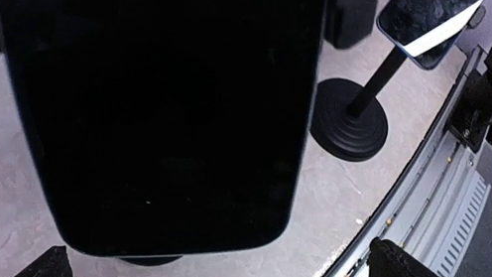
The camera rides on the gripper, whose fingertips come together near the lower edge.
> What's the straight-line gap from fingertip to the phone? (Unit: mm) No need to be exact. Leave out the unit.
258
